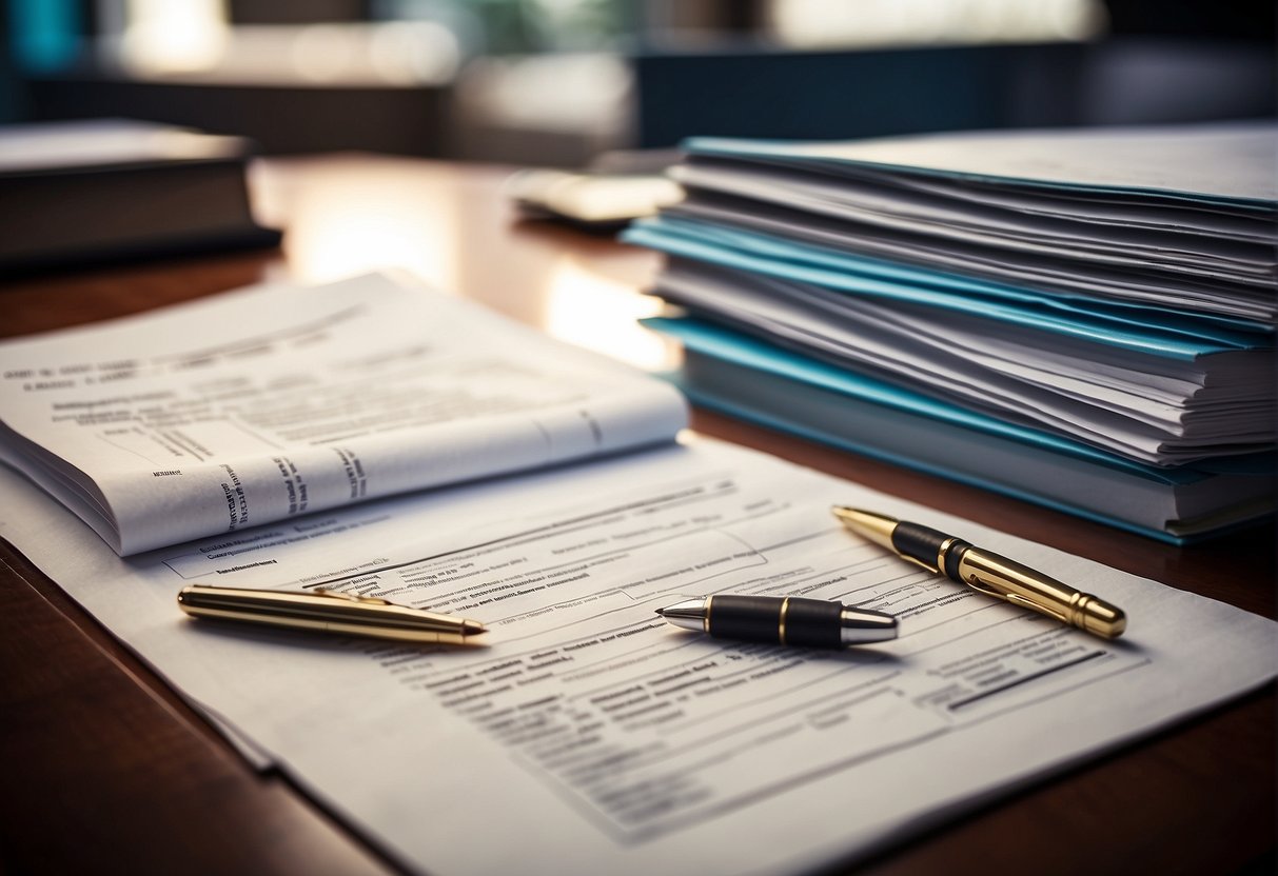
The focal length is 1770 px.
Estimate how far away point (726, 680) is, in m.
0.703
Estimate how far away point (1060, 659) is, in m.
0.718
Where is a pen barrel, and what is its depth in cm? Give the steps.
Location: (1039, 593)
Endpoints: (960, 561), (1126, 628)
Span in the image = √((1126 − 960)² + (628 − 561)²) = 179 px
Physical span ≈ 7.6 cm
Depth = focal length × physical span ÷ span in the image = 1770 × 7.6 ÷ 179 = 75.2 cm
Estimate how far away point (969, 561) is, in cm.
77.8
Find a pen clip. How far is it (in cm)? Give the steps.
Location: (350, 596)
Endpoints: (311, 592), (394, 603)
Span in the image = √((394 − 311)² + (603 − 592)²) = 84 px
Physical span ≈ 3.5 cm
Depth = focal length × physical span ÷ span in the image = 1770 × 3.5 ÷ 84 = 73.8 cm
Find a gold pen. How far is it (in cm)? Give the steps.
Location: (329, 613)
Endpoints: (178, 595), (485, 631)
Span in the image = √((485 − 178)² + (631 − 595)²) = 309 px
Physical span ≈ 12.8 cm
Depth = focal length × physical span ÷ span in the image = 1770 × 12.8 ÷ 309 = 73.3 cm
